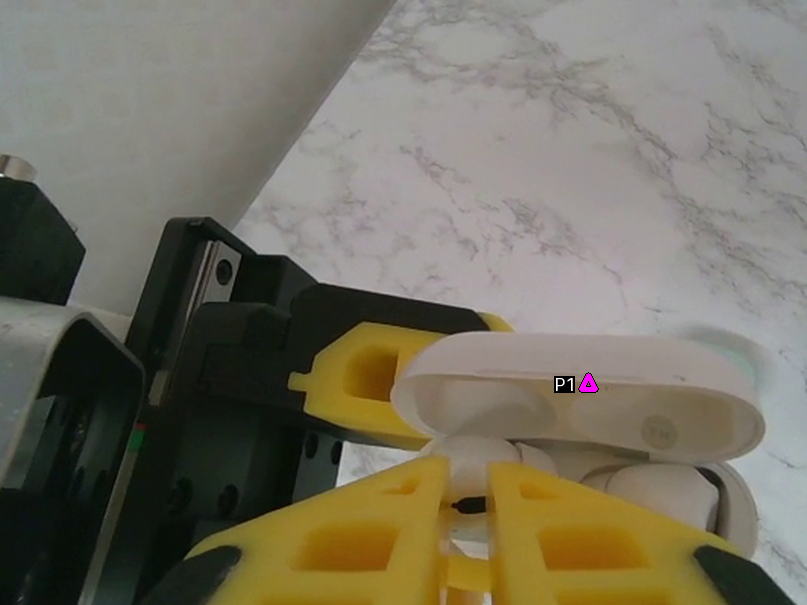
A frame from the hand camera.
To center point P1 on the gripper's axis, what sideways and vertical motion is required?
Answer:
Correction is 1.9 cm to the right and 1.3 cm up.
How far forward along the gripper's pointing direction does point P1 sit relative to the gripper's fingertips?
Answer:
Around 0.8 cm forward.
